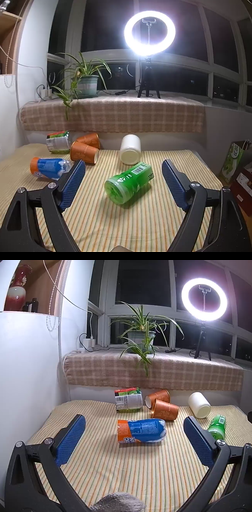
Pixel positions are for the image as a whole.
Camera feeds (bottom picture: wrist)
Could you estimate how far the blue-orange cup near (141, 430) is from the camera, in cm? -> Around 27.1 cm.
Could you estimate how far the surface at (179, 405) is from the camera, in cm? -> Around 50.1 cm.
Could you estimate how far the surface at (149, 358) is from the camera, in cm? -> Around 45.4 cm.
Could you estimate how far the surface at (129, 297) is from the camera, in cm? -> Around 98.4 cm.
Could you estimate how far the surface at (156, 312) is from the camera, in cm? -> Around 99.1 cm.
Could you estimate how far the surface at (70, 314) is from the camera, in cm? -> Around 49.4 cm.
